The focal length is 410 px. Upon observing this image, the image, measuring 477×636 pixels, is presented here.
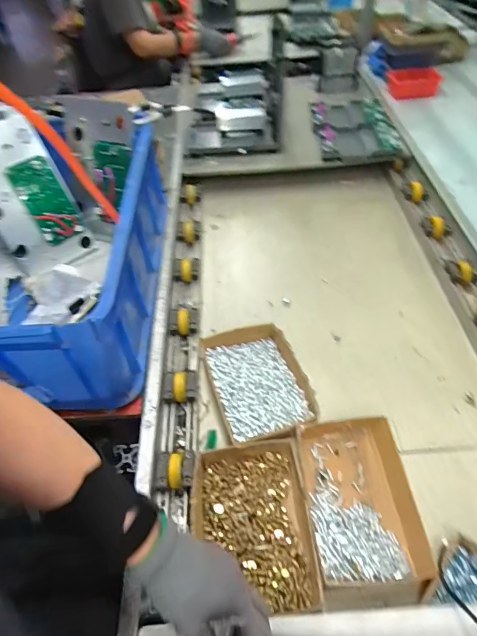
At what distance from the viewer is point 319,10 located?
5.781ft

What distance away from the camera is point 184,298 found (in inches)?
34.24

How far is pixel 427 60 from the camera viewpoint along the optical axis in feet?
4.353

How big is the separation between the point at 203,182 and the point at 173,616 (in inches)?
38.96

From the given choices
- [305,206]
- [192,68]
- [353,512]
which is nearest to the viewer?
[353,512]

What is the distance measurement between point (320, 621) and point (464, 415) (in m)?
0.395

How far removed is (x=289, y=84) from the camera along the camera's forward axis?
5.345 feet

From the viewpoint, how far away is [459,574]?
0.507 meters

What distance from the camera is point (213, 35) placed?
160.0cm

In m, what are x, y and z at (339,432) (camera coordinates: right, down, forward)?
(0.159, 0.180, 0.643)

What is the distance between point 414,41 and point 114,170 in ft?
3.254

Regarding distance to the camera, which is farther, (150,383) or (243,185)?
(243,185)

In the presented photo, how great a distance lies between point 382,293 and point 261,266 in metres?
0.281

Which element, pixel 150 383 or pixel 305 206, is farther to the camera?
pixel 305 206

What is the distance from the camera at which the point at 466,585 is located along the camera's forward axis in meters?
0.500

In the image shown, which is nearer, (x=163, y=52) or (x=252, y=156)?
(x=252, y=156)

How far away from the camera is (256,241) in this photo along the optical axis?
40.13 inches

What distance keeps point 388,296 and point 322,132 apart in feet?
1.754

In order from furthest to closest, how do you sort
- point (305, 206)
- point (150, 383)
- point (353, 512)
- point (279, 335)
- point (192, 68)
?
point (192, 68), point (305, 206), point (279, 335), point (150, 383), point (353, 512)

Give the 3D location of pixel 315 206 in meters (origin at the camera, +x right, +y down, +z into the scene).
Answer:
(0.201, -0.289, 1.068)

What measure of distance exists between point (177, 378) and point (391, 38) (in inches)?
46.16

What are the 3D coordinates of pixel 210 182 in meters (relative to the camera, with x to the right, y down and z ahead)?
(-0.076, -0.368, 1.122)

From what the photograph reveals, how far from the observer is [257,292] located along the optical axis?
0.923 metres
